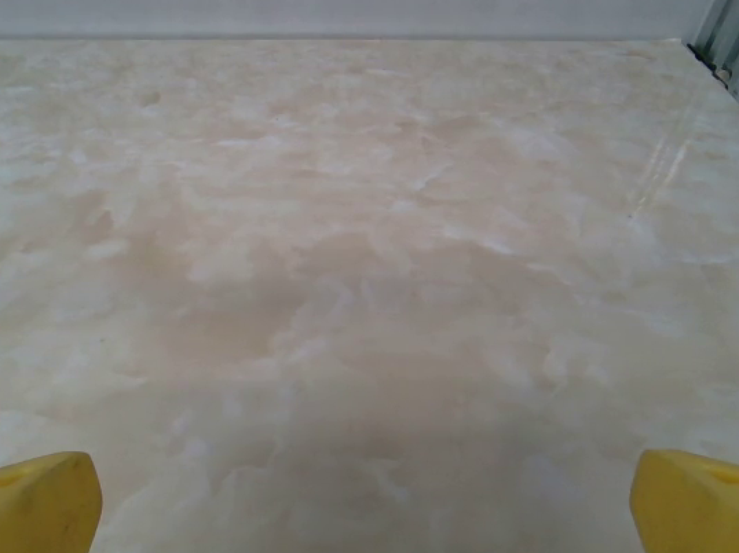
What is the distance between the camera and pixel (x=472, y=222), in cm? Pixel (x=472, y=222) is at a depth of 26.0 cm.
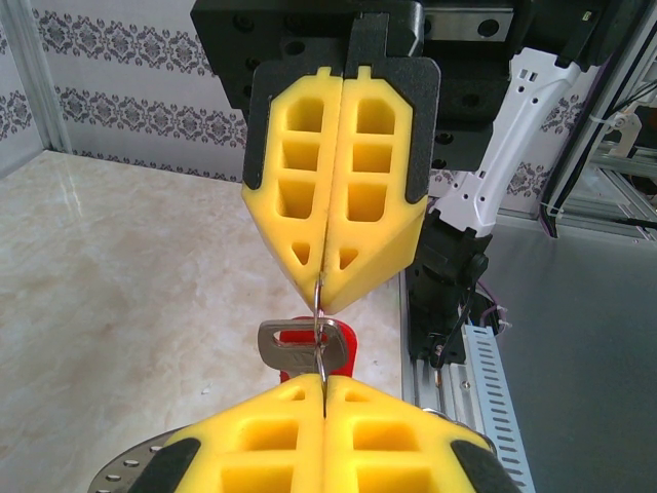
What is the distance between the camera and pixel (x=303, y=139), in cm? Pixel (x=303, y=139) is at a depth of 11.0 cm.
